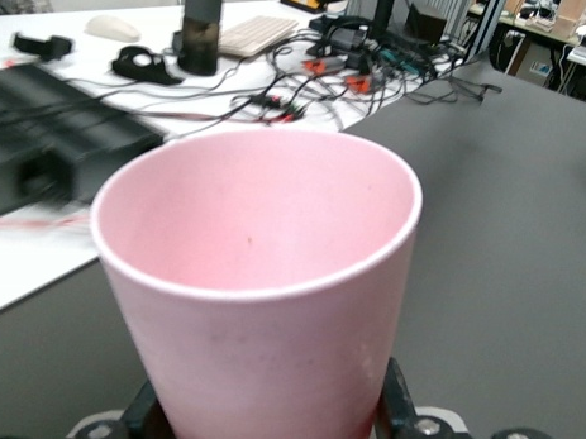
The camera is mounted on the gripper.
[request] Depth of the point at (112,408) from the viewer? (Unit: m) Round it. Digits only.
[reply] 0.33
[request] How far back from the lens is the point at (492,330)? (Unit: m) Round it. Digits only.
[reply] 0.48
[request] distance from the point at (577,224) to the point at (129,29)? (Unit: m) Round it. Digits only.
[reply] 0.90
